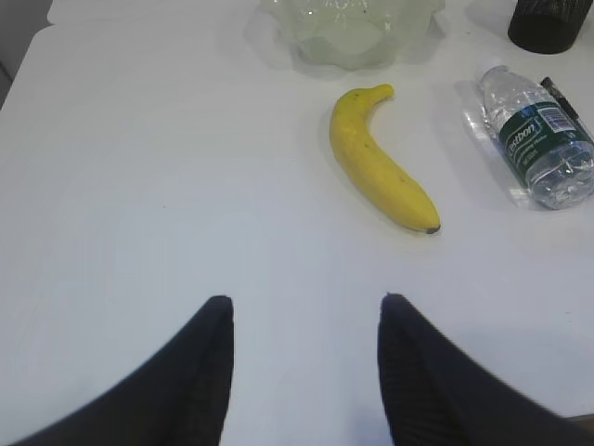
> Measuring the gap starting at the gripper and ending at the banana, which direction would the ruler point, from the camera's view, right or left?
right
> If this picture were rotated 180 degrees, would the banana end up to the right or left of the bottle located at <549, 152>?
right
